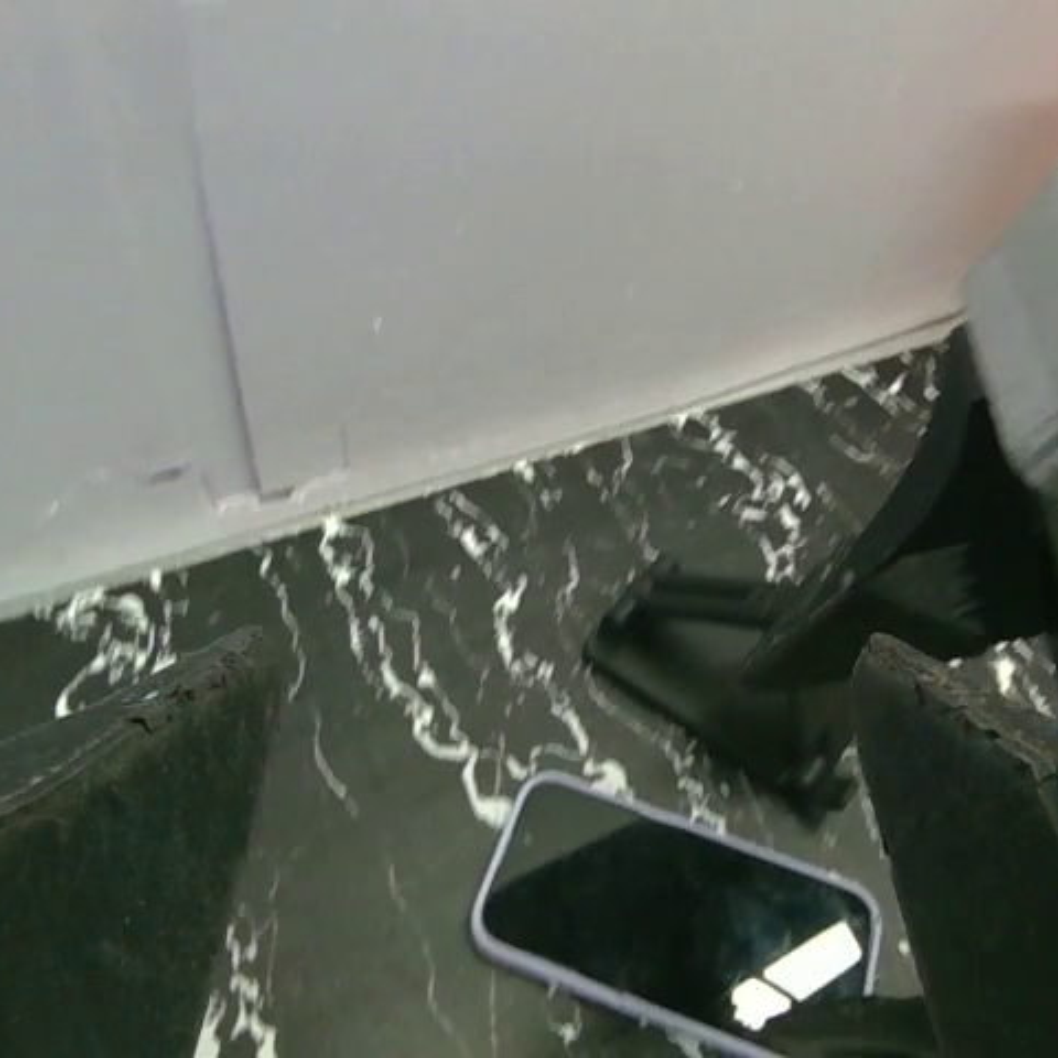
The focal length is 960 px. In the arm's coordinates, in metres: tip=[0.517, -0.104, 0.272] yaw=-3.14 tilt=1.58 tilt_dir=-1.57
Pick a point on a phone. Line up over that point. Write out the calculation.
Phone: pixel (640, 909)
Where the gripper would land: (480, 1030)
Offset right in the picture ≈ 0.058 m
Offset up in the picture ≈ 0.044 m
Picture right, in the arm's axes = (cos(yaw), sin(yaw)) = (cos(-3.14), sin(-3.14)) = (-1.000, -0.002)
Picture up, in the arm's axes = (-sin(yaw), cos(yaw)) = (0.002, -1.000)
Move = offset right × picture right + offset up × picture up = 0.058 × (-1.000, -0.002) + 0.044 × (0.002, -1.000) = (-0.058, -0.044) m
Target = tip + move = (0.517, -0.104) + (-0.058, -0.044) = (0.459, -0.148) m
Distance to move = √((-0.058)² + (-0.044)²) = 0.073 m
Lined up before the move (within 0.02 m)? 0.073 ≥ 0.02, so no
